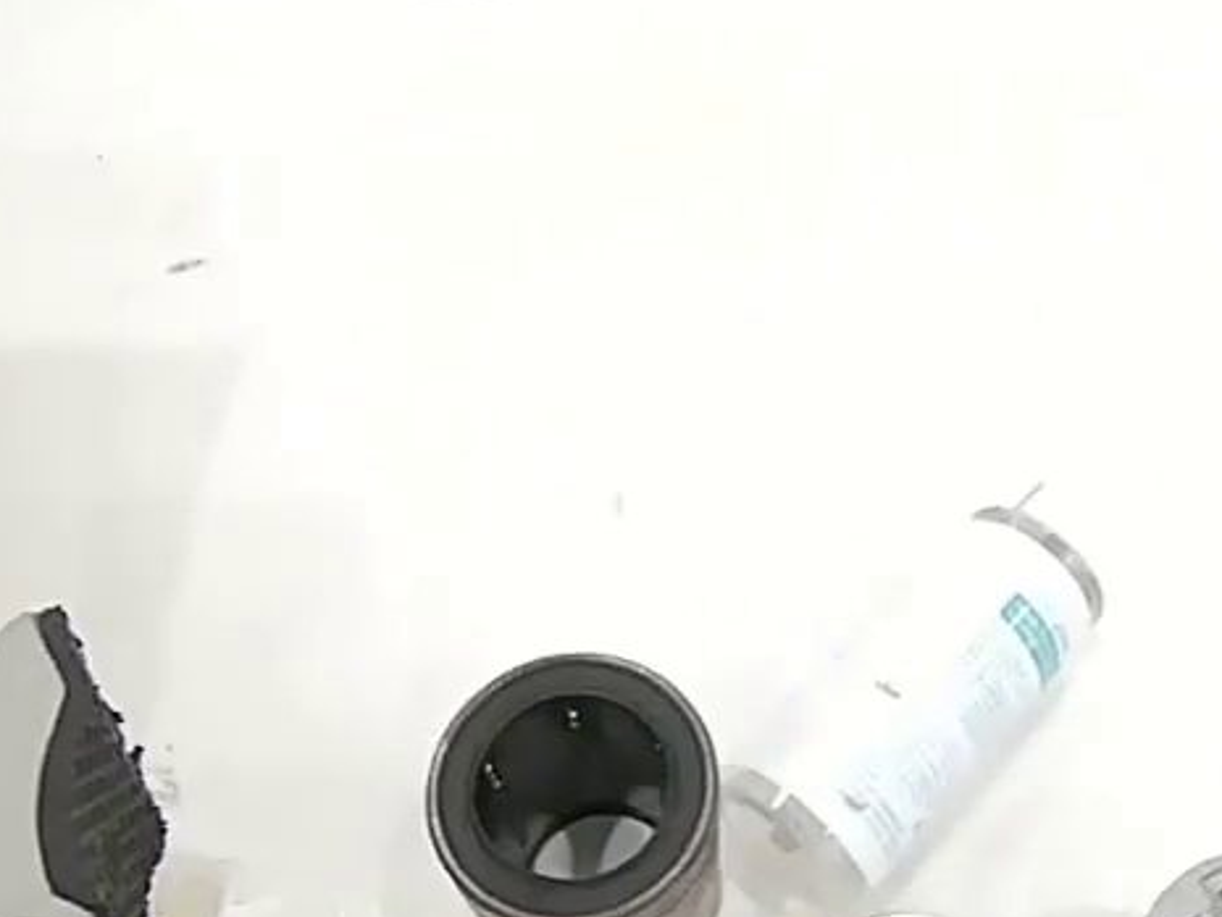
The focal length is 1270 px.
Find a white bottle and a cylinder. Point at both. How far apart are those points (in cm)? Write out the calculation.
White bottle: pixel (957, 663), depth ≈ 27.2 cm
Cylinder: pixel (571, 797), depth ≈ 26.5 cm
Offset in the image plane ≈ 8.5 cm
Depth offset = 27.2 - 26.5 = 0.7 cm
Distance = √(offset in the image plane² + depth offset²) = √(8.5² + 0.7²) = 8.5 cm
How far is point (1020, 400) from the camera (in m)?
0.356
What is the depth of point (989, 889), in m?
0.285
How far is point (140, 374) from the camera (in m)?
0.360
